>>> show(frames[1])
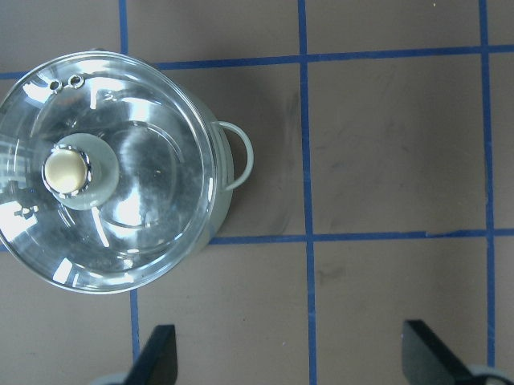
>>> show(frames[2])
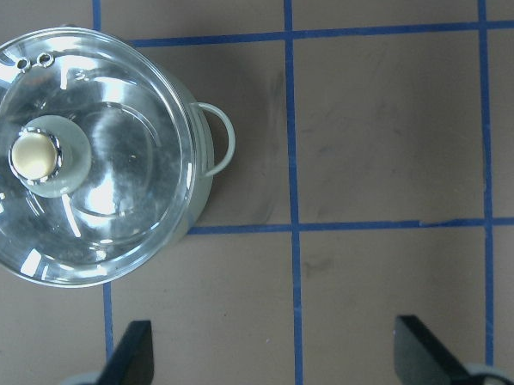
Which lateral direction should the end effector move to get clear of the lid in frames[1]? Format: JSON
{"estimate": "right"}
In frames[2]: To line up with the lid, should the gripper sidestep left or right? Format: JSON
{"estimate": "left"}
